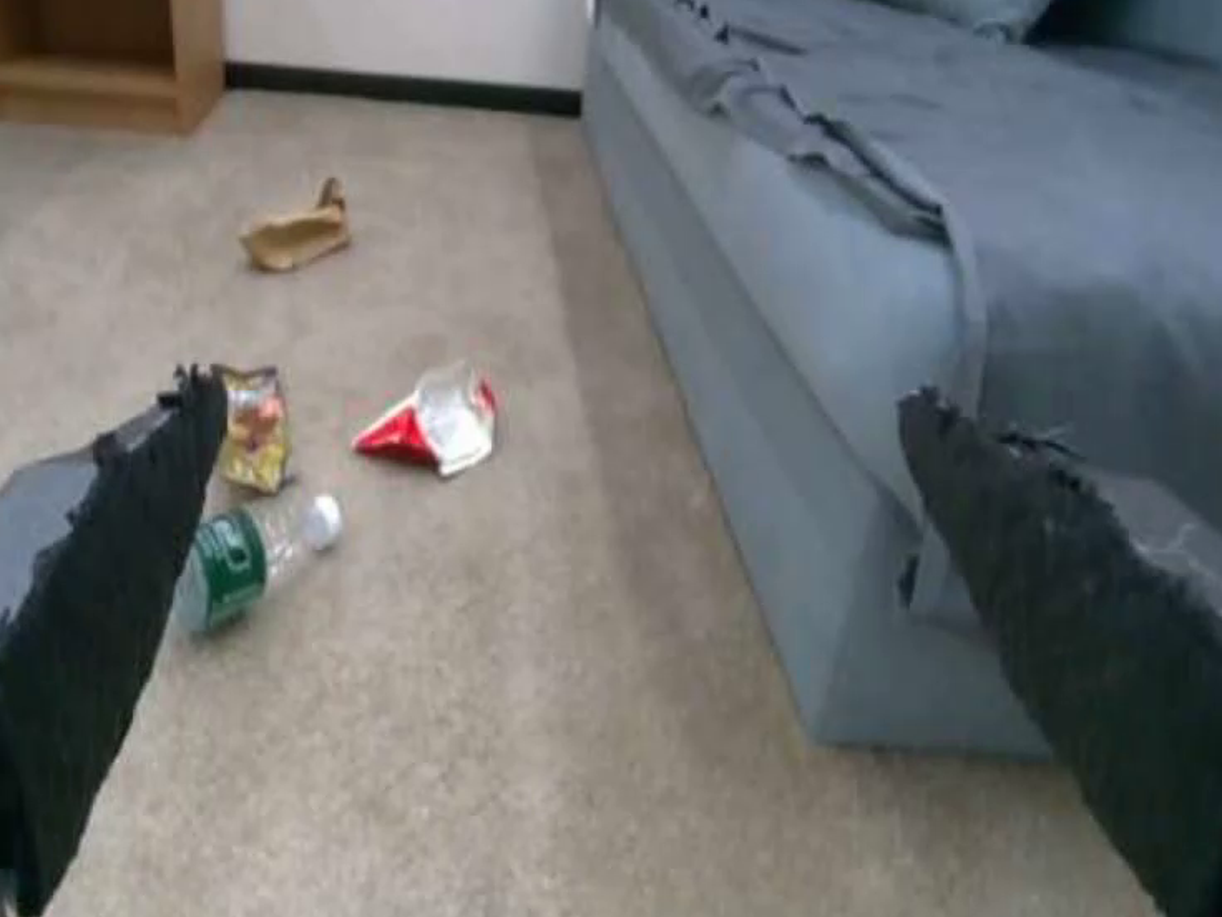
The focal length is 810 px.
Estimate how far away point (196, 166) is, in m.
1.44
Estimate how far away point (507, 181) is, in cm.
153.2
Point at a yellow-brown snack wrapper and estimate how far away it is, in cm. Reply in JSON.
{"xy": [254, 427], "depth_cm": 84.6}
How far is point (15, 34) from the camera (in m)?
1.60
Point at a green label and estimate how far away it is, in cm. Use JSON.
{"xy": [251, 552], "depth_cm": 63.4}
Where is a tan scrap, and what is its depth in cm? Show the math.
Position in the image: (294, 235)
Opposite edges: (247, 254), (346, 207)
Span in pixels = √((346 - 247)² + (254 - 207)²) = 110 px
Actual span ≈ 16.1 cm
Distance = focal length · actual span / span in pixels = 810 · 16.1 / 110 = 118.6 cm
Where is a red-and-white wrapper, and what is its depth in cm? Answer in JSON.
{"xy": [432, 417], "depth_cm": 85.2}
